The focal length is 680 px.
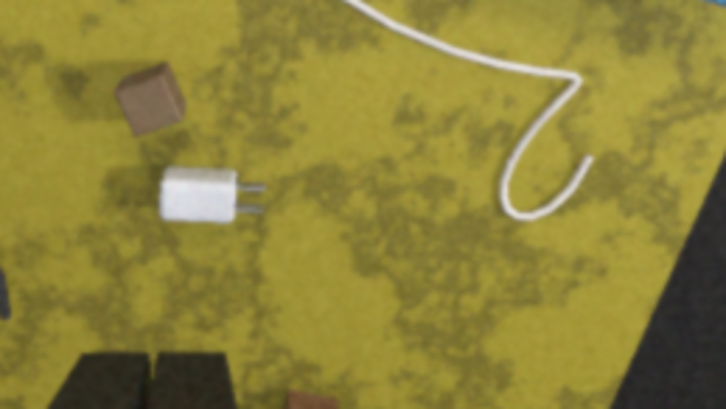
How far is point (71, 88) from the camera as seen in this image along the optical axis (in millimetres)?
330

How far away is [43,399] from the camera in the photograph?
16.49 inches

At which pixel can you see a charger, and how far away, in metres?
(203, 194), 0.346 metres

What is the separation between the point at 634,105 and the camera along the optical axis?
0.381 metres

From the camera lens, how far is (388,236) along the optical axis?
39.8 centimetres

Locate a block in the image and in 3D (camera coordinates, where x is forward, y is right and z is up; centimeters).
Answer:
[149,99], at (31.4, -10.3, 5.0)
